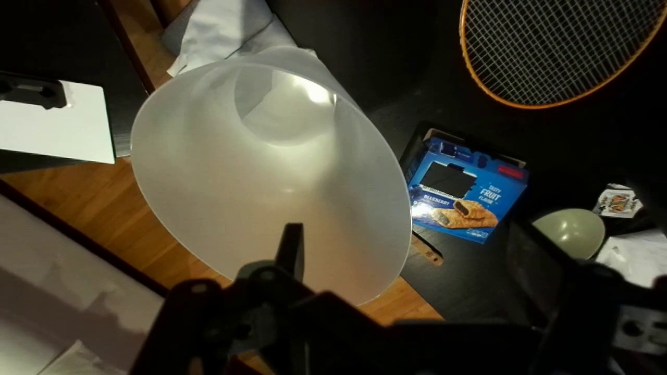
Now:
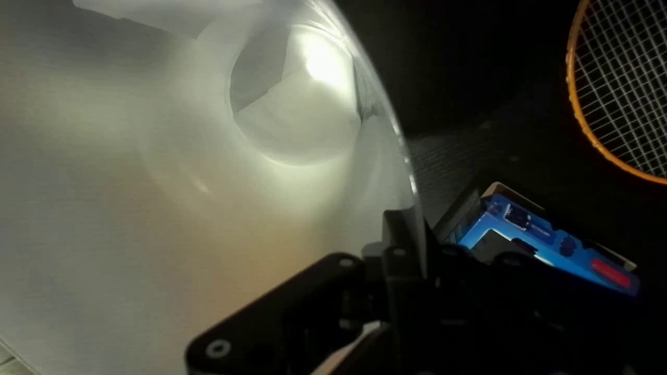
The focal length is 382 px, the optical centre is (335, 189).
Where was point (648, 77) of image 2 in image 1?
[511, 45]
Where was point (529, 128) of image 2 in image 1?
[445, 89]
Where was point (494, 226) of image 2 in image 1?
[435, 159]
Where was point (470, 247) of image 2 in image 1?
[422, 176]
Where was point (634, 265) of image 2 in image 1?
[525, 163]
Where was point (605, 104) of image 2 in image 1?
[489, 66]
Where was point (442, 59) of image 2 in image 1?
[381, 54]
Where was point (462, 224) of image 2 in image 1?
[414, 161]
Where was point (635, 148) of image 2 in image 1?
[512, 89]
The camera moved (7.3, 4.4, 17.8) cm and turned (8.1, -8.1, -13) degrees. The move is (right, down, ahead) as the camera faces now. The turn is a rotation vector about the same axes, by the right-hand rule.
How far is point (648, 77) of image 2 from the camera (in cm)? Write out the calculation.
Match in image 1: (511, 45)
Lens distortion: small
Corrected for the turn = (511, 45) rotated by (-8.1, 8.1, 13) degrees = (597, 145)
Parallax in y = 145 − 77 = 68 px
Pixels from centre = 145 − 189 = -44 px
Depth = (focal length × move down − pixels from centre × move ahead) / parallax = (382 × 4.4 − (-44) × 17.8) / 68 = (1680.8 − (-783.2)) / 68 = 2464 / 68 = 36.2 cm
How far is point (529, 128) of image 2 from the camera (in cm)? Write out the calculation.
Match in image 1: (445, 89)
Lens distortion: small
Corrected for the turn = (445, 89) rotated by (-8.1, 8.1, 13) degrees = (517, 175)
Parallax in y = 175 − 128 = 47 px
Pixels from centre = 175 − 189 = -14 px
Depth = (focal length × move down − pixels from centre × move ahead) / parallax = (382 × 4.4 − (-14) × 17.8) / 47 = (1680.8 − (-249.2)) / 47 = 1930 / 47 = 41.1 cm
